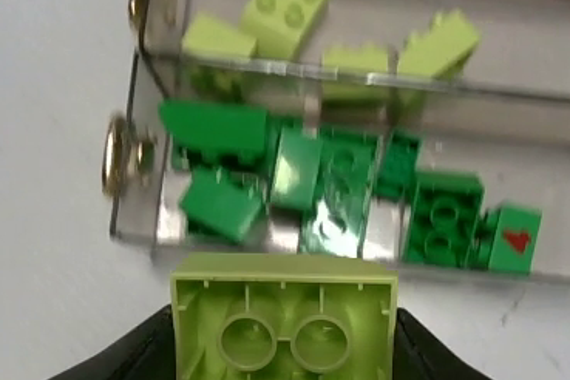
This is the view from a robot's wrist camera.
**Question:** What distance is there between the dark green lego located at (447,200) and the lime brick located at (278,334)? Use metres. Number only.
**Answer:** 0.172

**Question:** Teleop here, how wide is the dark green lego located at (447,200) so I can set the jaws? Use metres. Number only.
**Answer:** 0.031

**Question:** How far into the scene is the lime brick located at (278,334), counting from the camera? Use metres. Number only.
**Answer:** 0.131

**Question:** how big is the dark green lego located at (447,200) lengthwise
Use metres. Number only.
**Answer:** 0.045

